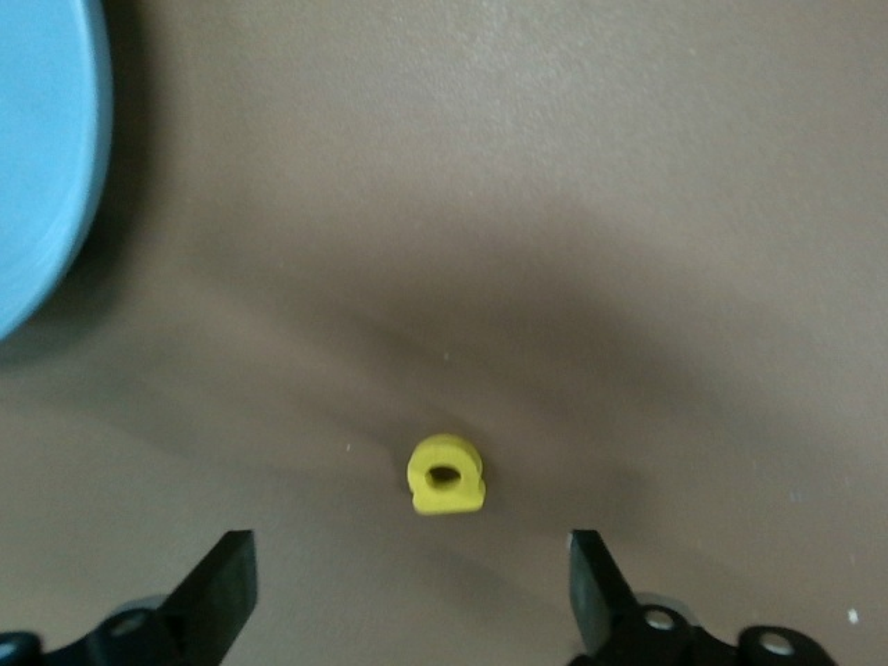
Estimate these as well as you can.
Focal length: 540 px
For the fingers to line up with the blue plate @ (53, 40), the hand should shift 98 millimetres left.
For the jaws to point directly at the blue plate, the camera frame direction is up.
